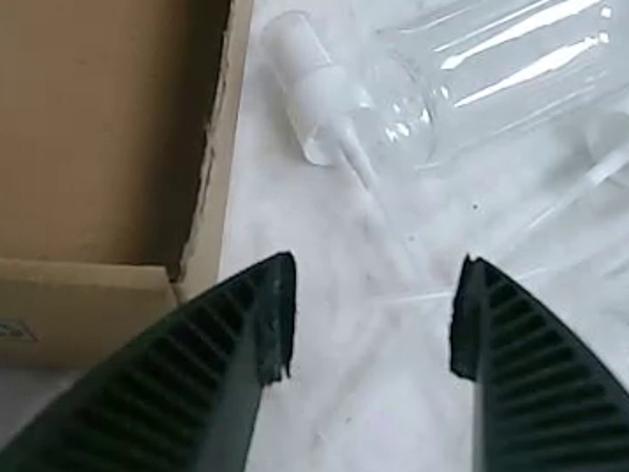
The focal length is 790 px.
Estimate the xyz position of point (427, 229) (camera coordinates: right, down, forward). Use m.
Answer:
(0.030, -0.002, 0.213)

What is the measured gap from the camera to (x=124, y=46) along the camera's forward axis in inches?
9.52

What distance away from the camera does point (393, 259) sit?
20.9cm

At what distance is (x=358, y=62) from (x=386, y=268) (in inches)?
2.74

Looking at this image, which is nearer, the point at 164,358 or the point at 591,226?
the point at 164,358

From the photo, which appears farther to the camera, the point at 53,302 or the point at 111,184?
the point at 111,184

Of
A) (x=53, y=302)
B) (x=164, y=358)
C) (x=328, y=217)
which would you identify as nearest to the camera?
(x=164, y=358)

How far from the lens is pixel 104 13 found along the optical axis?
24.8 centimetres

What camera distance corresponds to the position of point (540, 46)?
24.2cm

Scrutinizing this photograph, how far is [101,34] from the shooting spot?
24.4cm

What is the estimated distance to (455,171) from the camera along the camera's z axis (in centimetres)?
22.1

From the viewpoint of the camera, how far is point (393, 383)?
0.19 m

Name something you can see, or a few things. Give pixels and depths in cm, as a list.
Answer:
- box [29,94]: 23.3 cm

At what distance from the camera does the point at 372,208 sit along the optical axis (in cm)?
21.6

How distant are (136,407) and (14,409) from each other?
0.11 meters

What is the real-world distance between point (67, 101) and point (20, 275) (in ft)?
0.32

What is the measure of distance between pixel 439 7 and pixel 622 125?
0.07 m

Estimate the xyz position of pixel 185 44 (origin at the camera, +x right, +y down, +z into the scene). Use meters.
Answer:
(-0.040, -0.059, 0.242)
